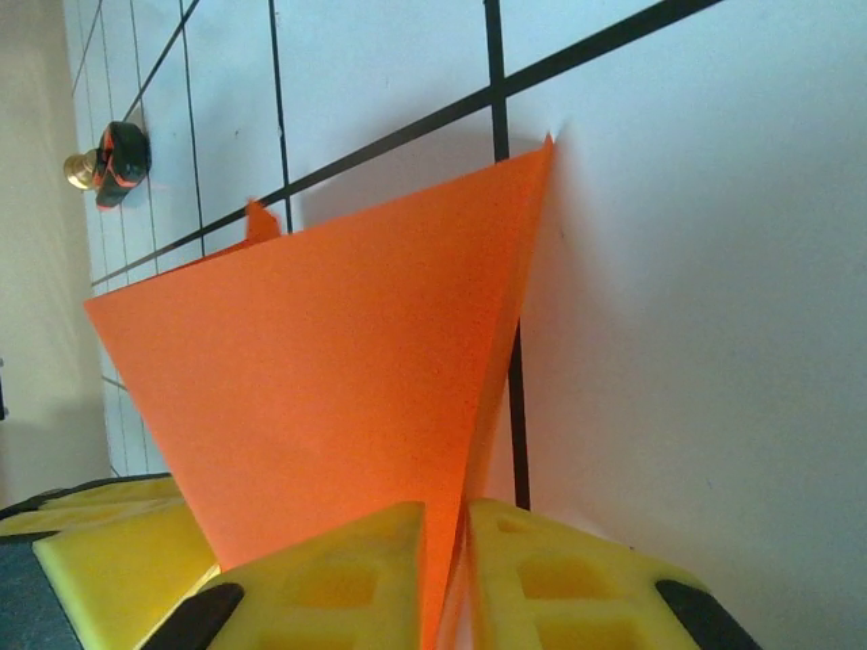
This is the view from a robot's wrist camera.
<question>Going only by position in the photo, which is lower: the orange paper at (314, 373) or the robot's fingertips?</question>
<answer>The robot's fingertips.</answer>
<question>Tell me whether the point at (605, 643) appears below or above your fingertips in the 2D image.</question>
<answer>Below.</answer>
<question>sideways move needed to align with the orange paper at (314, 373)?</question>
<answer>Left 1.1 inches.</answer>
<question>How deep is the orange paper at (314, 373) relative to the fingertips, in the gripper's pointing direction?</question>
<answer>1.2 inches.</answer>
